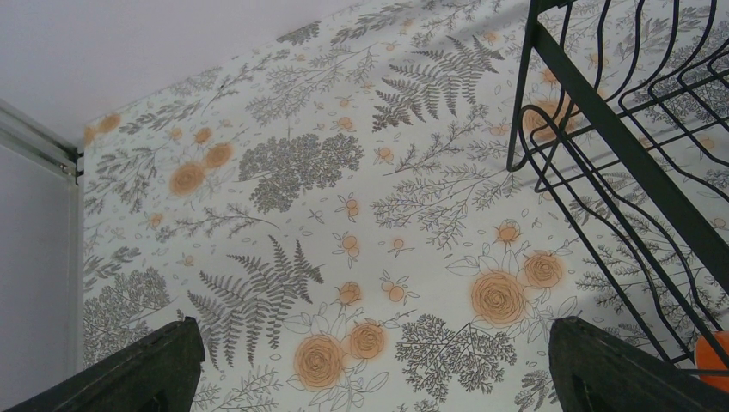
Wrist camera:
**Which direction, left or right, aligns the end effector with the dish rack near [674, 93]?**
It's right for the dish rack near [674, 93].

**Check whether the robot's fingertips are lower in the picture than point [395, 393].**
No.

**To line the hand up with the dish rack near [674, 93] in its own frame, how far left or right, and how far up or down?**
Move 26.6 centimetres to the right and 2.3 centimetres up.

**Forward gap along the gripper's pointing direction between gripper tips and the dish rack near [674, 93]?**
Close to 26.7 centimetres.

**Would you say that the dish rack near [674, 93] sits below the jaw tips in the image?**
No.

